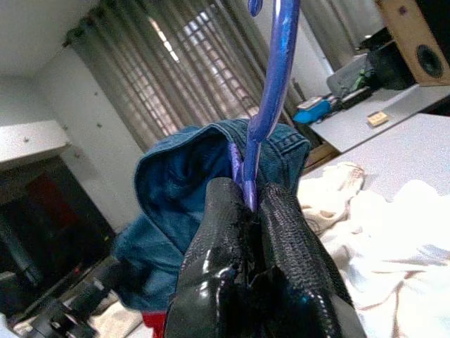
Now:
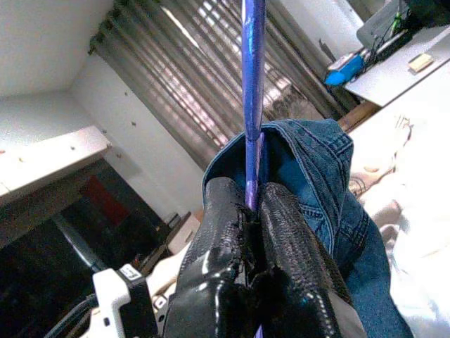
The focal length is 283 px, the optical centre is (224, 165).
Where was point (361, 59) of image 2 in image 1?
[328, 104]
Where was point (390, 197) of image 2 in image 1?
[341, 243]
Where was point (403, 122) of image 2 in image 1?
[358, 172]
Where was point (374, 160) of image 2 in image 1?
[329, 205]
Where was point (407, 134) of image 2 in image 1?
[360, 184]
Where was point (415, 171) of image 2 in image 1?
[364, 221]
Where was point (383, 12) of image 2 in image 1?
[351, 66]
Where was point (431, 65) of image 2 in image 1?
[386, 123]
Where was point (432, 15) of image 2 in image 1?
[390, 78]
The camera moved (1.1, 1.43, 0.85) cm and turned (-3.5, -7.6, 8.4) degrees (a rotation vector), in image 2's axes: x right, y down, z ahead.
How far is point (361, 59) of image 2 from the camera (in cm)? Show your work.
In image 1: (328, 104)
Lens distortion: small
Without the rotation = (328, 104) rotated by (3.5, 7.6, -8.4) degrees = (363, 63)
Parallax in y = 63 - 59 = 4 px, too small to triangulate
Depth ≈ 130.4 cm
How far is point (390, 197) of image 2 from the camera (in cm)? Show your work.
In image 1: (341, 243)
Lens distortion: small
Without the rotation = (341, 243) rotated by (3.5, 7.6, -8.4) degrees = (395, 208)
Parallax in y = 208 - 197 = 11 px
Pixels from centre = 208 - 165 = 43 px
Depth = (focal length · move down - pixels from centre · move ahead) / parallax = (283 · 1.43 - 43 · 0.85) / 11 = (404.69 - 36.55) / 11 = 368.14 / 11 = 33.5 cm
